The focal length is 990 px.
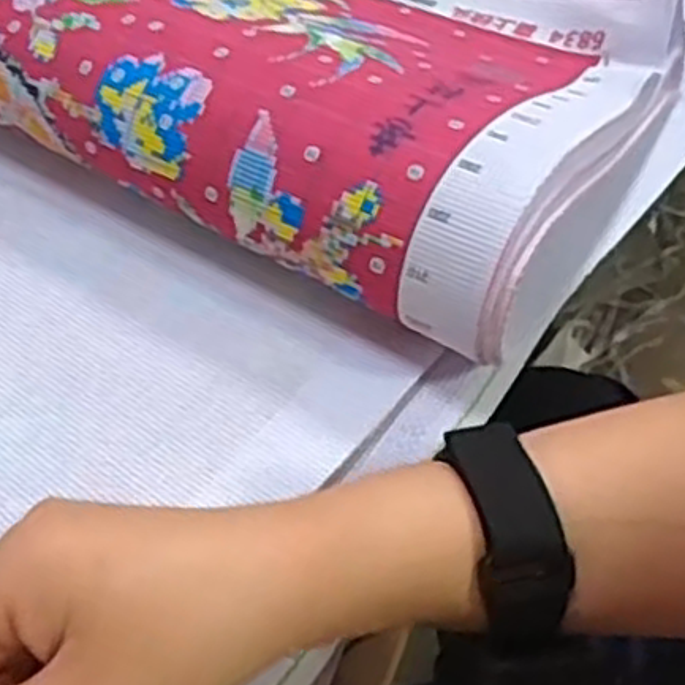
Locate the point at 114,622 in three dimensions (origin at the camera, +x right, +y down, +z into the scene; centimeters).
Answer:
(-6.0, 7.4, 26.3)

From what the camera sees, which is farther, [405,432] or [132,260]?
[132,260]

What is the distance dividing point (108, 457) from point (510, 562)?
16.3 cm

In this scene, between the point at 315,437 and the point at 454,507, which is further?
the point at 315,437

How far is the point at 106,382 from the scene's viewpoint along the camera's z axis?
0.40m

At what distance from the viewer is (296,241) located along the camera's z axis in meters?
0.39

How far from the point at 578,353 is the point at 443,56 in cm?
89.2

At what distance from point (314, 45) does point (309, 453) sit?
7.28 inches

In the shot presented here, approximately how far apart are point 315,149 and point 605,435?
15.3 cm

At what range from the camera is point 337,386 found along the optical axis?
0.39 meters

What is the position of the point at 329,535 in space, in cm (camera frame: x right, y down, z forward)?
(-0.4, 5.4, 28.3)

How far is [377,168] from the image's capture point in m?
0.37

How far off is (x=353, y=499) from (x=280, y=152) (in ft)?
0.50

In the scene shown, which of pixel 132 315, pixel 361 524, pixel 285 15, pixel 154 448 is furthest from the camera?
pixel 285 15

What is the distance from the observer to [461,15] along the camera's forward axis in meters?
0.53

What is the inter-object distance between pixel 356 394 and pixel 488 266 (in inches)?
3.00

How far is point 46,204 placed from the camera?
46.3 cm

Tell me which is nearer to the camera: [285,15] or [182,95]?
[182,95]

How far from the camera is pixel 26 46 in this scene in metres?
0.43

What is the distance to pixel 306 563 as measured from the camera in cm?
27.6

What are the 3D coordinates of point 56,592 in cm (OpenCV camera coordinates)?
(-7.6, 6.6, 26.1)

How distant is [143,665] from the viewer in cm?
26.4

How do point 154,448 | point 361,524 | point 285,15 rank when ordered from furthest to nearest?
point 285,15 > point 154,448 > point 361,524
